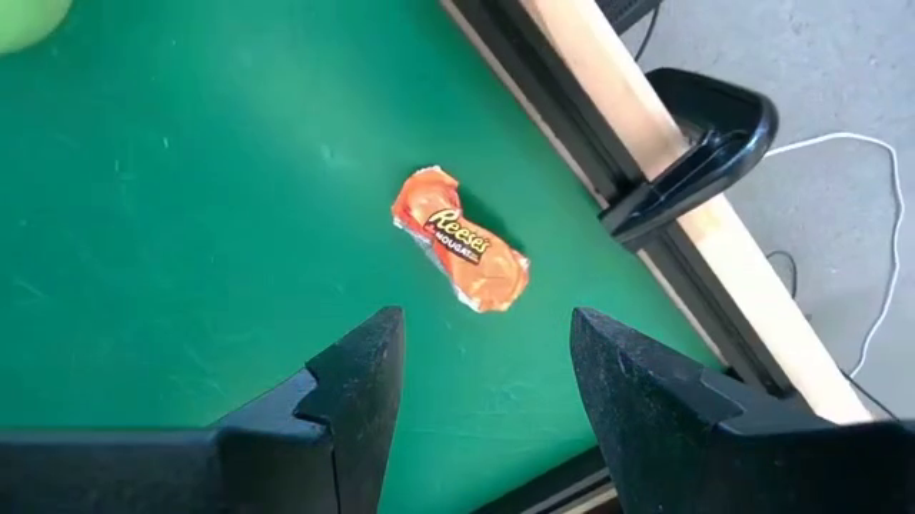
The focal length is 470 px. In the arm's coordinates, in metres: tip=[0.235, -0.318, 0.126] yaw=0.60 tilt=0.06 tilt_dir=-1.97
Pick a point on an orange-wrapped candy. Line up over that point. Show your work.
Orange-wrapped candy: pixel (483, 266)
Going straight down, the gripper lands at: (488, 195)
Gap right in the picture ≈ -0.001 m
Gap up in the picture ≈ -0.028 m
Picture right, in the arm's axes = (cos(yaw), sin(yaw)) = (cos(0.60), sin(0.60)) = (0.825, 0.565)
Picture up, in the arm's axes = (-sin(yaw), cos(yaw)) = (-0.565, 0.825)
Move = gap right · picture right + gap up · picture up = -0.001 · (0.825, 0.565) + (-0.028) · (-0.565, 0.825) = (0.015, -0.024) m
Goal = tip + move = (0.235, -0.318) + (0.015, -0.024) = (0.250, -0.342) m
Distance to move = √(0.015² + (-0.024)²) = 0.028 m
Lined up already (within 0.02 m)? 0.028 ≥ 0.02, so no
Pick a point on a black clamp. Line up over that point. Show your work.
Black clamp: pixel (725, 116)
Going straight down, the gripper lands at: (488, 195)
Gap right in the picture ≈ 0.099 m
Gap up in the picture ≈ 0.039 m
Picture right, in the arm's axes = (cos(yaw), sin(yaw)) = (cos(0.60), sin(0.60)) = (0.825, 0.565)
Picture up, in the arm's axes = (-sin(yaw), cos(yaw)) = (-0.565, 0.825)
Move = gap right · picture right + gap up · picture up = 0.099 · (0.825, 0.565) + 0.039 · (-0.565, 0.825) = (0.060, 0.088) m
Goal = tip + move = (0.235, -0.318) + (0.060, 0.088) = (0.295, -0.230) m
Distance to move = √(0.060² + 0.088²) = 0.107 m
Lined up already (within 0.02 m)? 0.107 ≥ 0.02, so no
